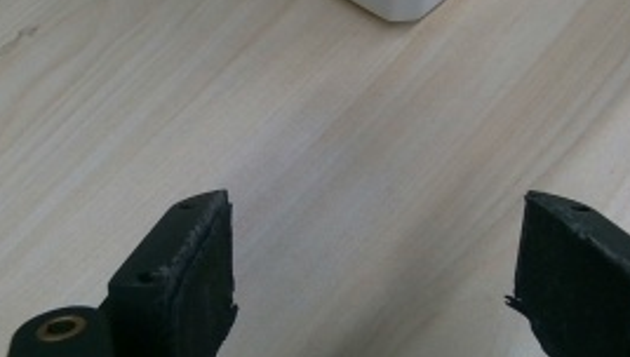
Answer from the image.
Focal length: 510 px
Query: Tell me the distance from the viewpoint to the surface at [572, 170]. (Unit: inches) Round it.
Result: ~6in
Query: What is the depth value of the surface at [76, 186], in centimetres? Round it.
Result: ~18cm
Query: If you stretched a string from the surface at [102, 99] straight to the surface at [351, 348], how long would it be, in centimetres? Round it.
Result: ~13cm
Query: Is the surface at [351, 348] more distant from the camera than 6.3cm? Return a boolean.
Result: true
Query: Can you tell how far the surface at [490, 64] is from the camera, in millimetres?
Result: ~178mm
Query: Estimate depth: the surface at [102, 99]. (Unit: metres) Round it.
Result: ~0.19m
